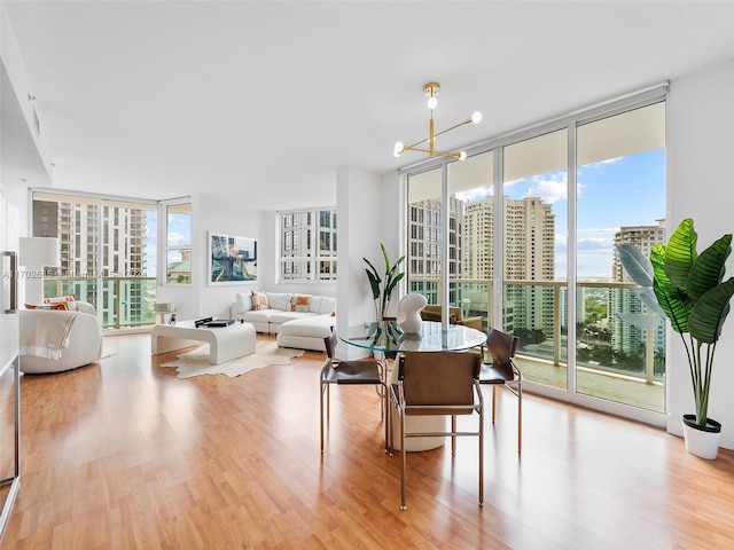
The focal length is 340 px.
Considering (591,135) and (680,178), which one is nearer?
(680,178)

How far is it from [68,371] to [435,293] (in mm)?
4499

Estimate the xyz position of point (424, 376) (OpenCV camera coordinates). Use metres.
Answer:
(0.31, 0.54, 1.83)

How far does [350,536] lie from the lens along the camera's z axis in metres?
1.54

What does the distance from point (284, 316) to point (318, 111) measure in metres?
3.95

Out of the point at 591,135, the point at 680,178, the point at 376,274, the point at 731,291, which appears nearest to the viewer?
the point at 731,291

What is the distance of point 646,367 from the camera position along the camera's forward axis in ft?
9.30

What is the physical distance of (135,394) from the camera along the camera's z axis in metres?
3.30

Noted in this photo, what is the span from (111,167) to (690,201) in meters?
6.34

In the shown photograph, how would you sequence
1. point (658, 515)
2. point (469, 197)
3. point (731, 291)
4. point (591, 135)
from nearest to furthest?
point (658, 515) < point (731, 291) < point (591, 135) < point (469, 197)

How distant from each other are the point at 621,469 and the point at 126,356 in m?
5.55

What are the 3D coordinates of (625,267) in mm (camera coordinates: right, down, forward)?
(1918, -55, 2547)

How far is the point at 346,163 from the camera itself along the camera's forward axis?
14.9 feet

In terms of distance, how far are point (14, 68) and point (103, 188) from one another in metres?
4.60

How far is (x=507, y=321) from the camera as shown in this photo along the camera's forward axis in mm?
3617

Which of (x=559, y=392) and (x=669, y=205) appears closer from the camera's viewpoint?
(x=669, y=205)

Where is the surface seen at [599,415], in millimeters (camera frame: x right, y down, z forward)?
(1923, 1163, 2844)

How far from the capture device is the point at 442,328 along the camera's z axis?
281 cm

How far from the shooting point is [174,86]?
265 centimetres

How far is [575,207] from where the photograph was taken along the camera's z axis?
3123mm

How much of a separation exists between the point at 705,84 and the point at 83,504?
464 cm

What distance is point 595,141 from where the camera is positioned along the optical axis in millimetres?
3057

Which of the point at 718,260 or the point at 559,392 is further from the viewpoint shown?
the point at 559,392
